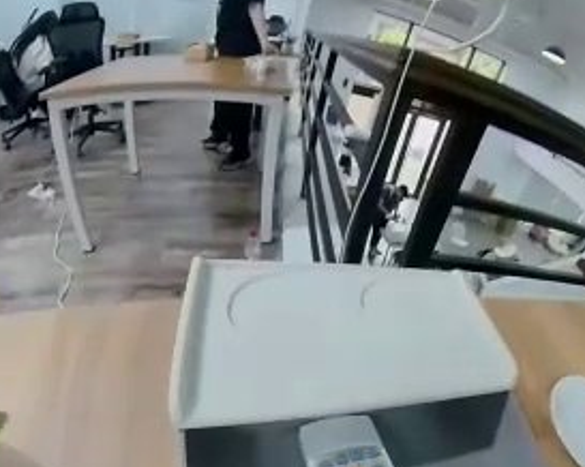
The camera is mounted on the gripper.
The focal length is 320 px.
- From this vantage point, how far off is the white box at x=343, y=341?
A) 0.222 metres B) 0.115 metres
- A) 0.222 metres
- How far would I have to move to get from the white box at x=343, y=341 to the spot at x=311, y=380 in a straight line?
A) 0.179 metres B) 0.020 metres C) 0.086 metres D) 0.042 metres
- D) 0.042 metres
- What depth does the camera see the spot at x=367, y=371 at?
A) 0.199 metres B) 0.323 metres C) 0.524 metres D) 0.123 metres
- A) 0.199 metres
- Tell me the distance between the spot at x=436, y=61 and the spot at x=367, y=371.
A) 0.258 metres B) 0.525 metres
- B) 0.525 metres
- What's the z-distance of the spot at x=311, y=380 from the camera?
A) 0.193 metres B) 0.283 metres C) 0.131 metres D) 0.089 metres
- A) 0.193 metres
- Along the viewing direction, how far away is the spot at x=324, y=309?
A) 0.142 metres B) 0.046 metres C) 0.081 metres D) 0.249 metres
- D) 0.249 metres
